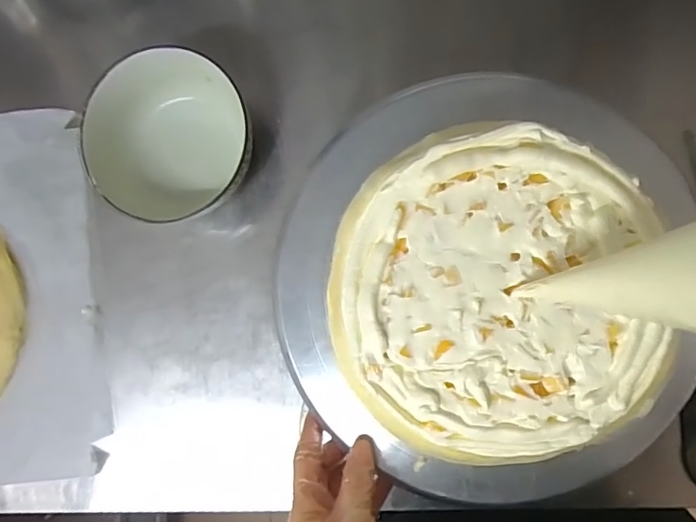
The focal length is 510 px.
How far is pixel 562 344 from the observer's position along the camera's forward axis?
0.273m

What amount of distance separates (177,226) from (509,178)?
1.090 ft

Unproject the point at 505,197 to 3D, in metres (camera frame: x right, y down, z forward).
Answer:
(0.086, -0.034, 0.277)

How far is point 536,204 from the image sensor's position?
10.88 inches

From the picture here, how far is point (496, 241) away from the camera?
0.277 metres

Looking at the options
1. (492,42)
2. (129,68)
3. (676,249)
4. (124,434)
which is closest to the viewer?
(676,249)

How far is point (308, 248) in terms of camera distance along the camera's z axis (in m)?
0.364

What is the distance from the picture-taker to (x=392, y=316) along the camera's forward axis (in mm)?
283

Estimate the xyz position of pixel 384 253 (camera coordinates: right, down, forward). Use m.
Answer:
(0.021, -0.004, 0.287)

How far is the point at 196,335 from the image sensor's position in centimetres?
49.4

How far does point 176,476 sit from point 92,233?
0.301 m

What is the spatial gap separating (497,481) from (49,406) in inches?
17.35

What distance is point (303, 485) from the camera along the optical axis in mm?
340

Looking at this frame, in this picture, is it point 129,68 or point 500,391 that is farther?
point 129,68

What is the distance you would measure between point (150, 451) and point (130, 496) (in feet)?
0.167

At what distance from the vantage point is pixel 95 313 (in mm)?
507

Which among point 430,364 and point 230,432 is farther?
point 230,432

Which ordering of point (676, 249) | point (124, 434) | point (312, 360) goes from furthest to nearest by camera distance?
1. point (124, 434)
2. point (312, 360)
3. point (676, 249)

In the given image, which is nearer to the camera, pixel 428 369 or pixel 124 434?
pixel 428 369

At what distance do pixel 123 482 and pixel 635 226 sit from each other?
1.788 ft

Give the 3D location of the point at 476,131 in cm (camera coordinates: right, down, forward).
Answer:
(7.3, -7.3, 29.0)

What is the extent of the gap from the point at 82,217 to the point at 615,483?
0.561 metres

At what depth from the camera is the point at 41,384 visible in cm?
51.2
